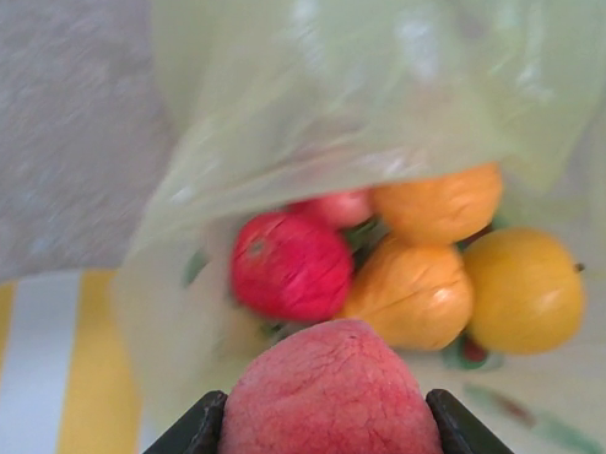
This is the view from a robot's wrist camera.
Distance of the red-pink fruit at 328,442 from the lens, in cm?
7.3 cm
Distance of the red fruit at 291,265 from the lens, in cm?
23.1 cm
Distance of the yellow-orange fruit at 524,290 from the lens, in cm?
25.9 cm
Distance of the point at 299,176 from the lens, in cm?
14.2 cm
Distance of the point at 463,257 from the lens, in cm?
28.8 cm
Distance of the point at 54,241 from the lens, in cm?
26.2 cm
